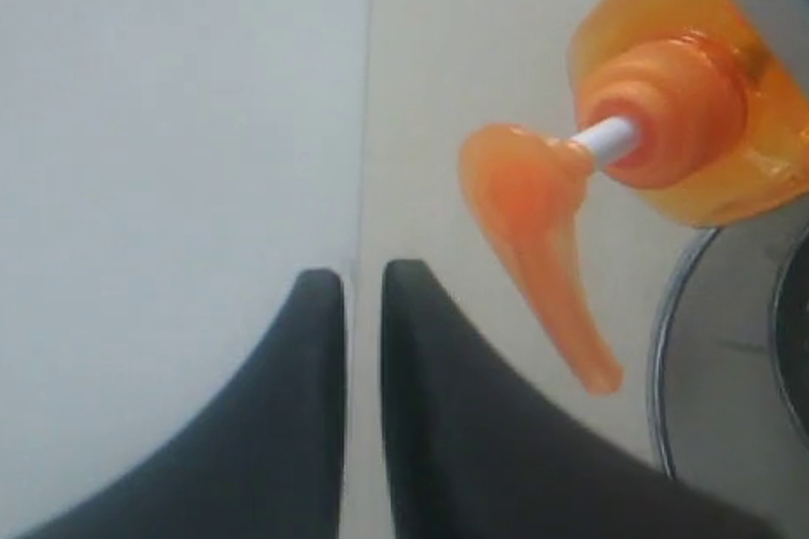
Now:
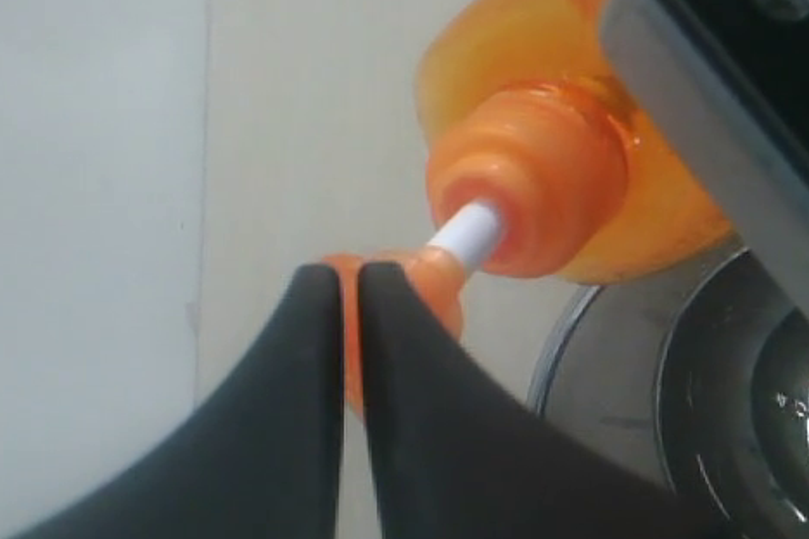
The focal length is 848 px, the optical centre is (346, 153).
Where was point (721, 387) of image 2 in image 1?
out of view
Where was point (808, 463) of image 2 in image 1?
out of view
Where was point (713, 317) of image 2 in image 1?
out of view
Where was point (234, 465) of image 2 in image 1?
on the gripper
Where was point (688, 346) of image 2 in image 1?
[803, 278]
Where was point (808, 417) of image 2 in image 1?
out of view
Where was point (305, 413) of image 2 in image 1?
on the gripper
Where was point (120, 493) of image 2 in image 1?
on the gripper
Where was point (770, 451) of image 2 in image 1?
out of view
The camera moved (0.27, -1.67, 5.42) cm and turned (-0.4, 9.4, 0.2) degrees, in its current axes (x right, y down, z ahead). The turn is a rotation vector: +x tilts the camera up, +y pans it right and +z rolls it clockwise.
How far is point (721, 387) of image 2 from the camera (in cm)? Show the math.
In image 1: out of view, so can't triangulate
Depth ≈ 24.8 cm
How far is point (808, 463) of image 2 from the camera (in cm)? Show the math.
In image 1: out of view, so can't triangulate
Depth ≈ 24.0 cm
